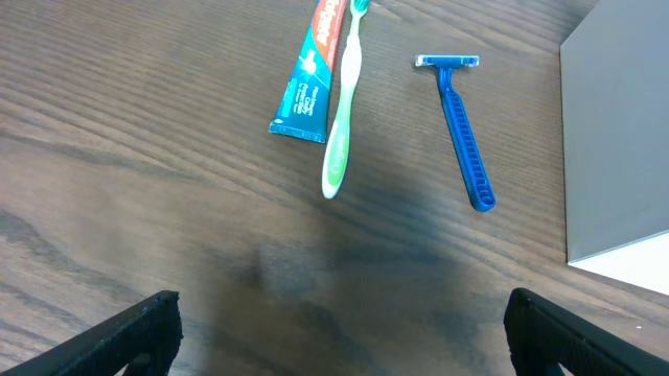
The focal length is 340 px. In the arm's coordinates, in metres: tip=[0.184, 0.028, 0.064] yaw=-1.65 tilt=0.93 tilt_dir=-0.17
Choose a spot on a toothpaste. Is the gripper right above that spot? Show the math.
Toothpaste: pixel (313, 72)
Going straight down, the gripper lands at: (315, 330)
Gap right in the image ≈ -0.008 m
Gap up in the image ≈ 0.151 m
Image right, in the arm's axes = (cos(yaw), sin(yaw)) = (cos(-1.65), sin(-1.65)) = (-0.079, -0.997)
Image up, in the arm's axes = (-sin(yaw), cos(yaw)) = (0.997, -0.079)
Move = gap right · image right + gap up · image up = -0.008 · (-0.079, -0.997) + 0.151 · (0.997, -0.079) = (0.151, -0.004) m
Goal = tip + move = (0.184, 0.028) + (0.151, -0.004) = (0.335, 0.024) m
Length of the move = √(0.151² + (-0.004)²) = 0.151 m
Lined up (within 0.02 m)? 0.151 ≥ 0.02, so no
